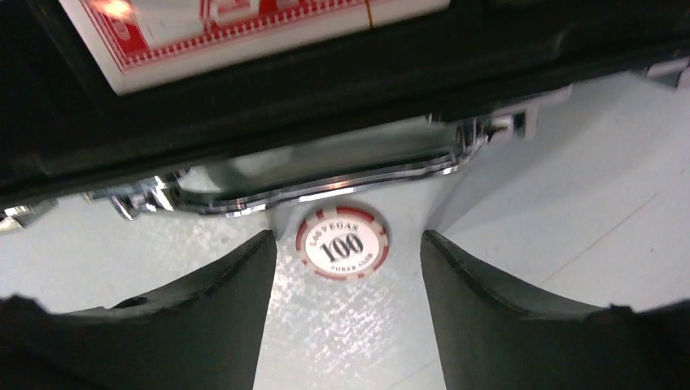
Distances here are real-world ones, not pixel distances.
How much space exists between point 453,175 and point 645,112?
6.7cm

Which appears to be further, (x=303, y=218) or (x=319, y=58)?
(x=303, y=218)

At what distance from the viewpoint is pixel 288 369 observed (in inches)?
8.21

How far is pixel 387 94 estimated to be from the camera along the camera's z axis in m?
0.08

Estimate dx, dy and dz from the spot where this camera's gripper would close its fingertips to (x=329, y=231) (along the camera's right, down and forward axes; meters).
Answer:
(-0.007, -0.003, 0.001)

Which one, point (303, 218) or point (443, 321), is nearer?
point (443, 321)

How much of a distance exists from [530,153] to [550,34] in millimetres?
64

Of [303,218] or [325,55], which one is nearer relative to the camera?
[325,55]

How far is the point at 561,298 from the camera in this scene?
7.8 centimetres

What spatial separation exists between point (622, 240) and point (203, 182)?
0.580 ft

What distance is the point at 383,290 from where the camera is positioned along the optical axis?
169 millimetres

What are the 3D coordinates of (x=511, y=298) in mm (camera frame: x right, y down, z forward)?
(36, 23, 76)

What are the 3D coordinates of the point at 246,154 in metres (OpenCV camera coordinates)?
(-0.027, -0.011, 0.091)

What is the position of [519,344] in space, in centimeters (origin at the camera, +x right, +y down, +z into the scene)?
(3.0, 2.6, 6.0)

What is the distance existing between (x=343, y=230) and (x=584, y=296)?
0.12 metres

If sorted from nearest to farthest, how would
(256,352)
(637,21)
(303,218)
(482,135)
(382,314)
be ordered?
1. (637,21)
2. (482,135)
3. (256,352)
4. (303,218)
5. (382,314)

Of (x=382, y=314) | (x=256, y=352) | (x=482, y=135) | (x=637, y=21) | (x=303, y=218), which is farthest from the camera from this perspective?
(x=382, y=314)

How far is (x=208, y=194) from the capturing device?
132mm

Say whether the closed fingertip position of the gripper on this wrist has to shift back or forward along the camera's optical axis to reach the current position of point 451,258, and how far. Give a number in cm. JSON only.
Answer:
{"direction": "back", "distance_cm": 4.3}

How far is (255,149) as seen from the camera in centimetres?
8.9

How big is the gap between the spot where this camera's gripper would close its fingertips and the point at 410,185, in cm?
3.5

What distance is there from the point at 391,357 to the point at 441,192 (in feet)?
0.37

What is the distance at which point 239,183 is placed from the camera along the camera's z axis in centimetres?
13.7

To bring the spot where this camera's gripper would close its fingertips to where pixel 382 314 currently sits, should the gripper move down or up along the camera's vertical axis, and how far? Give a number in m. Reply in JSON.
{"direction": "down", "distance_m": 0.043}

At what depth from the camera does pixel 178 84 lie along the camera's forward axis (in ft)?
0.30

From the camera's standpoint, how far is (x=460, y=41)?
0.257ft
